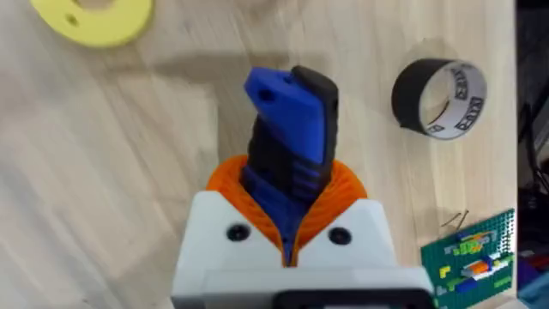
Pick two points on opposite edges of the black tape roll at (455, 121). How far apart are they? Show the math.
Physical span ≈ 9.8 cm
Edges: (394, 83), (481, 109)
Span in pixels = sqrt((481 - 394)^2 + (109 - 83)^2) = 91 px
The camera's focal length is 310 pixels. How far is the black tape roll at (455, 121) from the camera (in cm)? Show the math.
Depth = focal length * physical span / span in pixels = 310 * 9.8 / 91 = 33.4 cm
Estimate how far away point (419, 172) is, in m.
0.41
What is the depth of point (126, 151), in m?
0.30
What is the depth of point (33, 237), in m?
0.30
